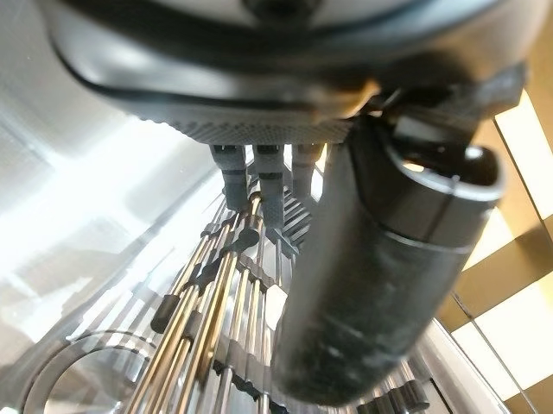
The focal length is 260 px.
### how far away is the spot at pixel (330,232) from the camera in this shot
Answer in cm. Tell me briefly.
Somewhere near 6.8 centimetres.

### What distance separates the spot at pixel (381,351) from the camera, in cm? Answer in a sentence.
It's roughly 7.5 centimetres from the lens.

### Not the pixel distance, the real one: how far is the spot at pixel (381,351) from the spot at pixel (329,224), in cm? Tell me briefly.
About 4.0 centimetres.

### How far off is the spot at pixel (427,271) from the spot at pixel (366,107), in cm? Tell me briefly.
approx 4.2 centimetres

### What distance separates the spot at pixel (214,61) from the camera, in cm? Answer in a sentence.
It's about 6.2 centimetres away.

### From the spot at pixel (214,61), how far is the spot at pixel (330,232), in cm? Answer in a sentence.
That's roughly 5.0 centimetres.

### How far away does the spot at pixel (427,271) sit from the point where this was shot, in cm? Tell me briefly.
Around 6.2 centimetres.

